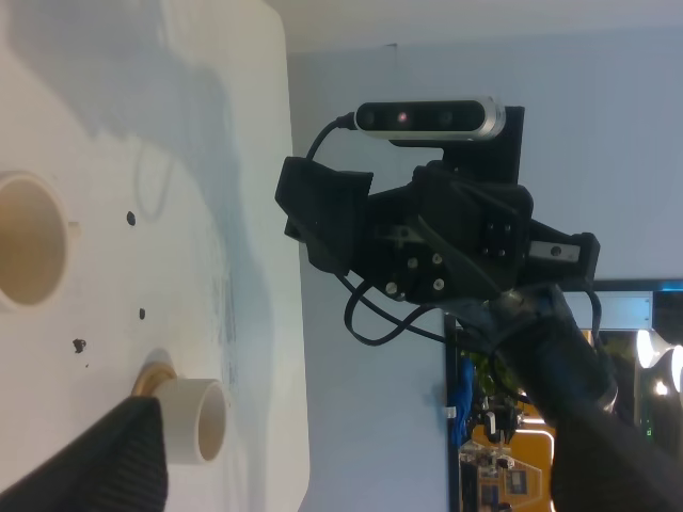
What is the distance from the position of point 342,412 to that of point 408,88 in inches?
19.39

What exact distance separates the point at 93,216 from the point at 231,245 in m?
0.180

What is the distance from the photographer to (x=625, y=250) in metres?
0.920

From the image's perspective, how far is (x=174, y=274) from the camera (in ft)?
1.284

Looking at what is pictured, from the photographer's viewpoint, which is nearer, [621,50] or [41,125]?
[41,125]

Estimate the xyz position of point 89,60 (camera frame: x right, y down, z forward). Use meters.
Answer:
(-0.117, -0.090, 0.308)

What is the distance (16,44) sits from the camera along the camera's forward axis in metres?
0.257

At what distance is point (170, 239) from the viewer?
0.386 meters

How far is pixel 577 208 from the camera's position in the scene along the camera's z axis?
3.028 feet

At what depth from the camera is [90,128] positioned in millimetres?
308

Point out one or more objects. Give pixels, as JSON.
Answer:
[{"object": "orange coaster", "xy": [155, 376]}]

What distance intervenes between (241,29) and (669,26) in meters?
0.629

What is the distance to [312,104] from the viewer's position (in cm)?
95.3

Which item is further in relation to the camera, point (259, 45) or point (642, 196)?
point (642, 196)

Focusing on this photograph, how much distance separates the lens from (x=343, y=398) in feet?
3.245

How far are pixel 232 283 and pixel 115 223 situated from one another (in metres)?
0.165

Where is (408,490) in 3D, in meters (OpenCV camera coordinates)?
(0.106, 0.363, 0.993)

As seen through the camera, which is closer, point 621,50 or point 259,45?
point 259,45
